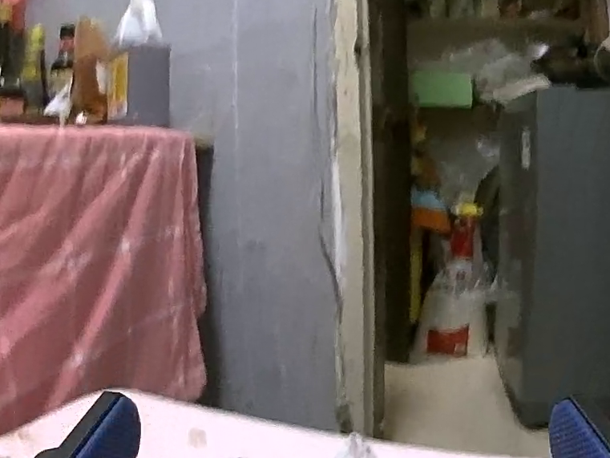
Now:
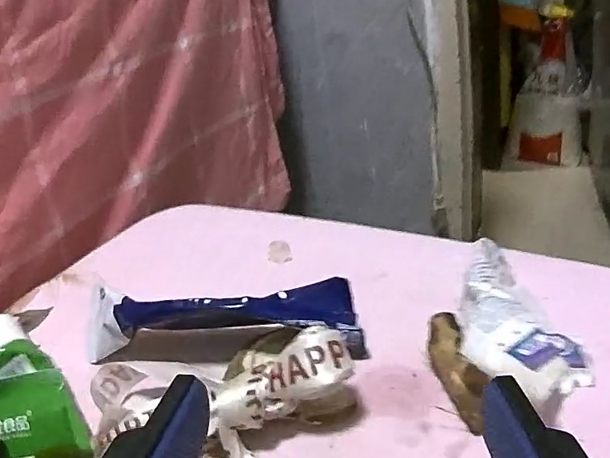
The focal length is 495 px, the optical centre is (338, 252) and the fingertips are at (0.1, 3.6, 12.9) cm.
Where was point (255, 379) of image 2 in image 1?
out of view
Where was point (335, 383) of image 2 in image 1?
out of view
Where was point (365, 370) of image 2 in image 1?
out of view
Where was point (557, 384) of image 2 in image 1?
out of view
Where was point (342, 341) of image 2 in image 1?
out of view
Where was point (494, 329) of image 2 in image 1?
out of view
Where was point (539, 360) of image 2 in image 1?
out of view
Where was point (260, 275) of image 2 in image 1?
[182, 455]
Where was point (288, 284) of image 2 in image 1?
out of view
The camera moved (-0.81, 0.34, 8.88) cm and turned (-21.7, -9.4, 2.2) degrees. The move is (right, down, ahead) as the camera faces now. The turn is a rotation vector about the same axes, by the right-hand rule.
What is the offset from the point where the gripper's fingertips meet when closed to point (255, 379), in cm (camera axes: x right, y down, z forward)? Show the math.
In image 1: out of view, so can't triangulate
Depth by eye: about 17.8 cm
Right of the camera: about -3.1 cm
Down from the camera: about 4.7 cm
Offset = (right, down, depth) - fingertips = (-3.1, 4.7, 17.8) - (0.1, 3.6, 12.9) = (-3.2, 1.1, 4.9) cm
Is that point where the fingertips would close? no
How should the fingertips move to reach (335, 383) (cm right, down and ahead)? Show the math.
In image 1: out of view, so can't triangulate
Depth by eye: about 17.5 cm
Right of the camera = (x - centre x) * depth / focal length = (335 - 338) * 17.5 / 495 = -0.1 cm
Down from the camera = (y - centre y) * depth / focal length = (383 - 252) * 17.5 / 495 = 4.6 cm
Offset = (right, down, depth) - fingertips = (-0.1, 4.6, 17.5) - (0.1, 3.6, 12.9) = (-0.2, 1.0, 4.6) cm
Is that point where the fingertips would close? no
